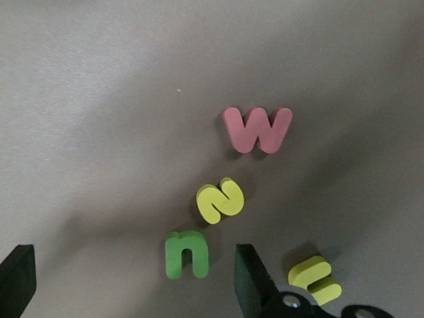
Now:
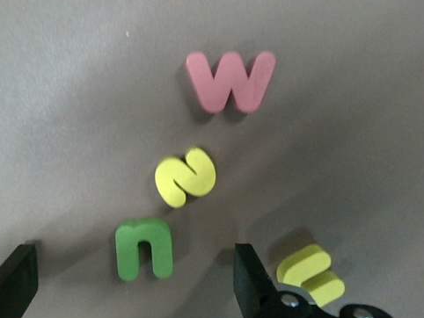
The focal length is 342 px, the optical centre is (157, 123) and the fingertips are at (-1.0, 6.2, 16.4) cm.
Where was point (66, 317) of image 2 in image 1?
[124, 306]
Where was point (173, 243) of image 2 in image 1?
[209, 251]
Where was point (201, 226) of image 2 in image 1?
[231, 238]
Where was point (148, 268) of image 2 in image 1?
[189, 270]
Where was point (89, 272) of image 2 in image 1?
[143, 272]
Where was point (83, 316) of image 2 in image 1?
[137, 306]
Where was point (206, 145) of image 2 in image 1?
[237, 177]
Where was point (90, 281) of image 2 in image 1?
[144, 278]
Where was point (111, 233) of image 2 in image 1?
[161, 242]
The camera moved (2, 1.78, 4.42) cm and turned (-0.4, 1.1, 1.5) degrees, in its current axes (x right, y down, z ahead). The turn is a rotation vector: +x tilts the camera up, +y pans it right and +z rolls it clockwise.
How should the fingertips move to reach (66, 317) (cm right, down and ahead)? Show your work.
Same point in image 1: (124, 306)
Lens distortion: small
Corrected for the turn = (124, 306) rotated by (0.4, -1.1, -1.5) degrees = (122, 304)
Disparity in x = 122 - 66 = 56 px
Pixels from centre = 122 - 157 = -35 px
Depth = (focal length * move right - pixels from centre * move ahead) / disparity = (342 * 2 - (-35) * 4.42) / 56 = (684 - (-154.7)) / 56 = 838.7 / 56 = 15.0 cm
Right of the camera = (x - centre x) * depth / focal length = (66 - 157) * 15.0 / 342 = -4.0 cm
Down from the camera = (y - centre y) * depth / focal length = (317 - 123) * 15.0 / 342 = 8.5 cm
Offset = (right, down, depth) - fingertips = (-4.0, 8.5, 15.0) - (-1.0, 6.2, 16.4) = (-3.0, 2.3, -1.4) cm
If I closed now, would that point be between the fingertips? no
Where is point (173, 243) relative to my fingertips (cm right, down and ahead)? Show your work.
Same point in image 1: (209, 251)
Lens distortion: small
Corrected for the turn = (209, 251) rotated by (0.4, -1.1, -1.5) degrees = (205, 247)
Disparity in x = 205 - 173 = 32 px
Pixels from centre = 205 - 157 = 48 px
Depth = (focal length * move right - pixels from centre * move ahead) / disparity = (342 * 2 - 48 * 4.42) / 32 = (684 - 212.16) / 32 = 471.84 / 32 = 14.7 cm
Right of the camera = (x - centre x) * depth / focal length = (173 - 157) * 14.7 / 342 = 0.7 cm
Down from the camera = (y - centre y) * depth / focal length = (243 - 123) * 14.7 / 342 = 5.2 cm
Offset = (right, down, depth) - fingertips = (0.7, 5.2, 14.7) - (-1.0, 6.2, 16.4) = (1.7, -1.0, -1.7) cm
If I closed now, would that point be between the fingertips? maybe
